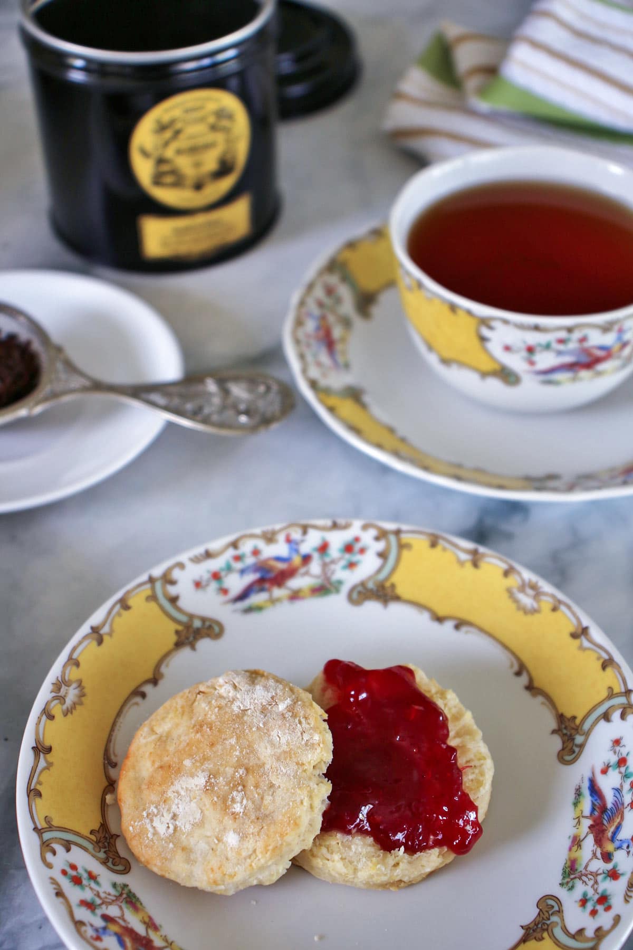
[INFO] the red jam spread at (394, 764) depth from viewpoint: 35 cm
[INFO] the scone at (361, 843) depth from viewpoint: 34 cm
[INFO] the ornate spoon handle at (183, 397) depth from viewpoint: 45 cm
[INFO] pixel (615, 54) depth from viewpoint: 55 cm
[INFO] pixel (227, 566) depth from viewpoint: 40 cm
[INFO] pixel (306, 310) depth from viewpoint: 48 cm
